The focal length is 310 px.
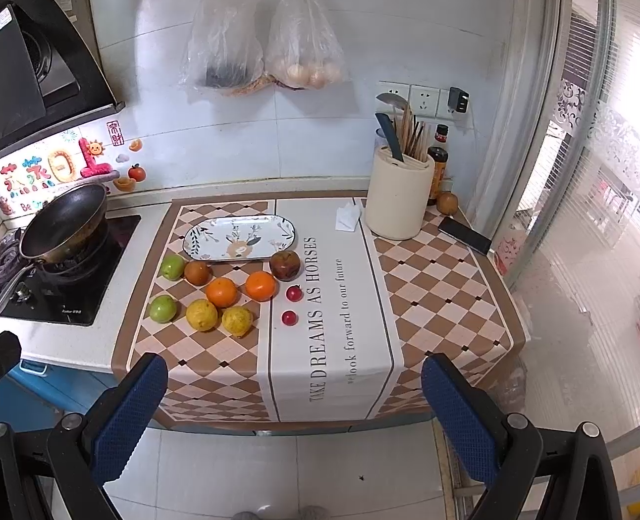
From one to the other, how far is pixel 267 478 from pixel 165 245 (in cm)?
95.3

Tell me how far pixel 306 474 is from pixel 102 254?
1071 millimetres

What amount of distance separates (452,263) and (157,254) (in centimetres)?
75.2

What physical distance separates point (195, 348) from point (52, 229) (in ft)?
2.057

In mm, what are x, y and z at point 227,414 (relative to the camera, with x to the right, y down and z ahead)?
(-215, 367, 636)

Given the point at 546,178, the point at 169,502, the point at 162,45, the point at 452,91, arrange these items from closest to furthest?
the point at 162,45
the point at 546,178
the point at 452,91
the point at 169,502

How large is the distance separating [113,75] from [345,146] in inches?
27.00

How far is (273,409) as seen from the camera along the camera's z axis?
2.050ft

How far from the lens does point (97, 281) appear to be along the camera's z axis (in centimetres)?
63.3

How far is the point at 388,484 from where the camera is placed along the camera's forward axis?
3.164 ft

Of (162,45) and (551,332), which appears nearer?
(162,45)

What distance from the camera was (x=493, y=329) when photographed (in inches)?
23.02

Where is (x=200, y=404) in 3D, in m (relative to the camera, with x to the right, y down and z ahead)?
(-0.261, 0.323, 0.588)

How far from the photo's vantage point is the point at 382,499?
0.917 metres

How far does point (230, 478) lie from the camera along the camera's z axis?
95.1cm

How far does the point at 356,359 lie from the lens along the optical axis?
1.773ft

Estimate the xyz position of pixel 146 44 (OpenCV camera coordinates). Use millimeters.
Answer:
(-414, -543, 526)

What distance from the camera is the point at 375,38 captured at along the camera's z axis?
1.960 feet

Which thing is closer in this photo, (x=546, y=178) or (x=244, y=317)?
(x=244, y=317)

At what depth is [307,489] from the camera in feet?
3.101

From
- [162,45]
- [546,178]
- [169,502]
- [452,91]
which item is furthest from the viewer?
[169,502]

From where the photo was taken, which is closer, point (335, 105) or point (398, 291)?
point (398, 291)

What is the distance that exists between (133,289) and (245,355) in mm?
335
